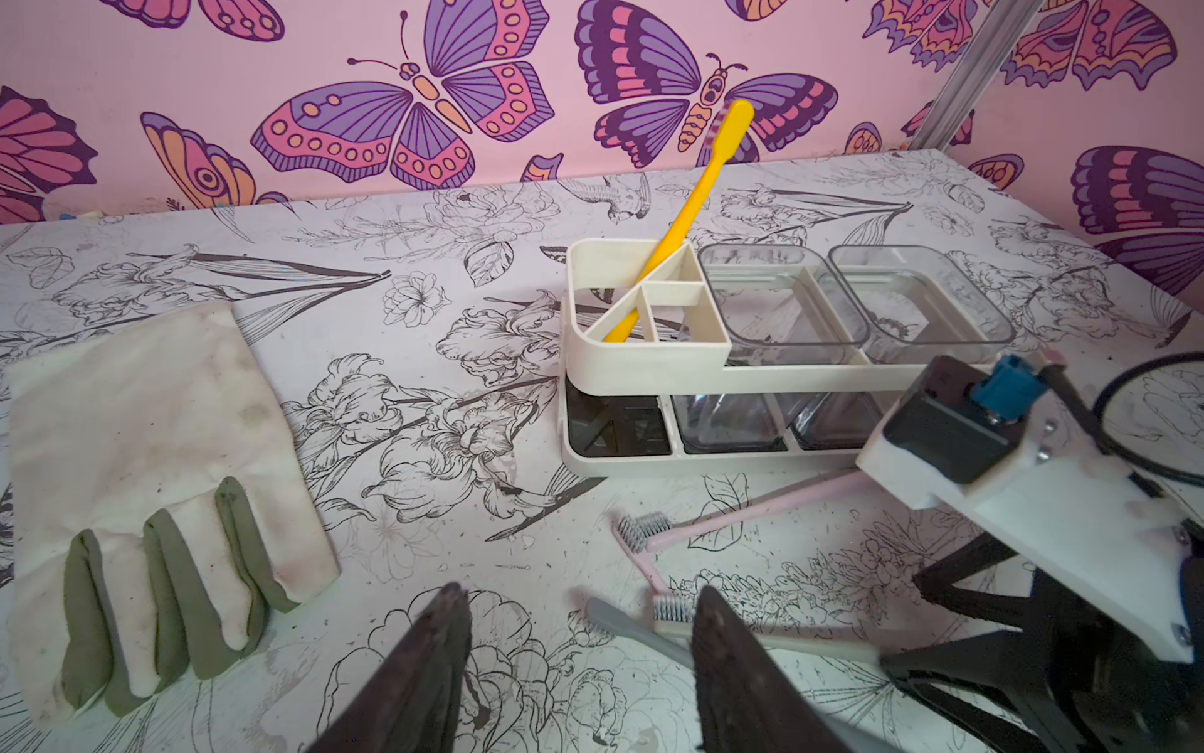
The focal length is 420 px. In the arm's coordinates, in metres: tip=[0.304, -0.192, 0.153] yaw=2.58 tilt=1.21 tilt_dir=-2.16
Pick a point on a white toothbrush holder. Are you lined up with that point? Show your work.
White toothbrush holder: at (650, 352)
Where the gripper would land if lowered vertically: (558, 698)
Error right in the picture ≈ 0.033 m
Error up in the picture ≈ 0.106 m
Picture right, in the arm's axes = (cos(yaw), sin(yaw)) = (cos(2.58), sin(2.58)) = (-0.846, 0.533)
Picture up, in the arm's axes = (-sin(yaw), cos(yaw)) = (-0.533, -0.846)
Move = error right × picture right + error up × picture up = 0.033 × (-0.846, 0.533) + 0.106 × (-0.533, -0.846) = (-0.084, -0.072) m
Target = tip + move = (0.304, -0.192) + (-0.084, -0.072) = (0.220, -0.264) m
Length of the move = √((-0.084)² + (-0.072)²) = 0.111 m
Lined up (within 0.02 m)? 0.111 ≥ 0.02, so no
